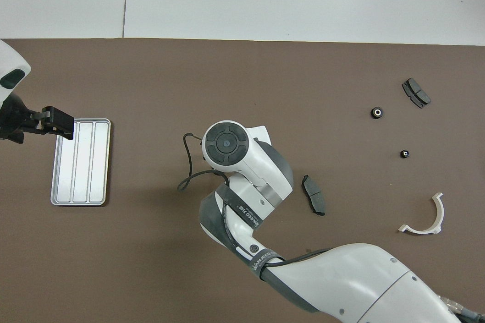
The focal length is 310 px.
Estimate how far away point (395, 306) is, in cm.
37.0
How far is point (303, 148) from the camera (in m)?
0.889
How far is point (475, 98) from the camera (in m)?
0.911
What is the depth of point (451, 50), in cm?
93.0
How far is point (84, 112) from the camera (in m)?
0.893
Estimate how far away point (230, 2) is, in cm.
95.6
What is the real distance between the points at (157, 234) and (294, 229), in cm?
37.4
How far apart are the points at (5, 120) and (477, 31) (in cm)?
117.7
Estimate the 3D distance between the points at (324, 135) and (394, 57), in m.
0.317
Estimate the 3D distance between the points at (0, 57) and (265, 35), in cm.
68.3
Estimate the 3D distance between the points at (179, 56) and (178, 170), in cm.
33.9
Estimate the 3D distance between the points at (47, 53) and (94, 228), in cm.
53.6
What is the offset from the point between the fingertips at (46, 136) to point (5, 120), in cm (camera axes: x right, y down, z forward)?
3.6, -1.1, -14.3
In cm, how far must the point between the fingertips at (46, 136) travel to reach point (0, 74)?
20.6
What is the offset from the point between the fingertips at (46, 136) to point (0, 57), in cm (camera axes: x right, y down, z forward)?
5.7, -9.0, -17.8
